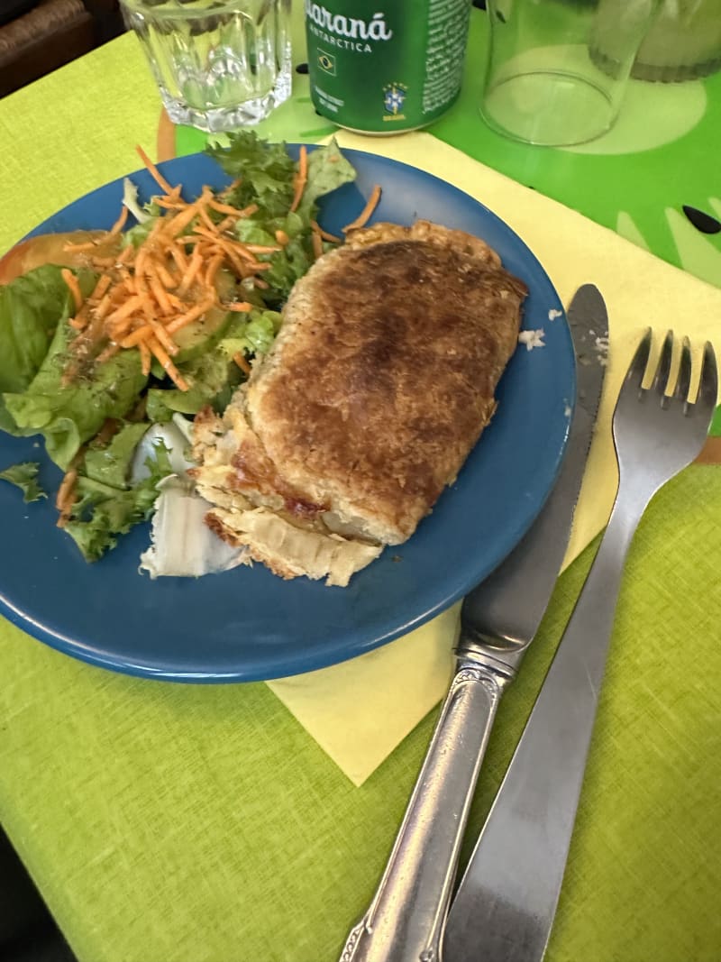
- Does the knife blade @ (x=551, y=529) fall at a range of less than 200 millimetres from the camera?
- No
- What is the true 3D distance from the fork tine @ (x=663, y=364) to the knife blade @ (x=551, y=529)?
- 68 millimetres
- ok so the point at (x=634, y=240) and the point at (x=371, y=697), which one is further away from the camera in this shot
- The point at (x=634, y=240)
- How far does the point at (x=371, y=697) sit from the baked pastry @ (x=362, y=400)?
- 81 millimetres
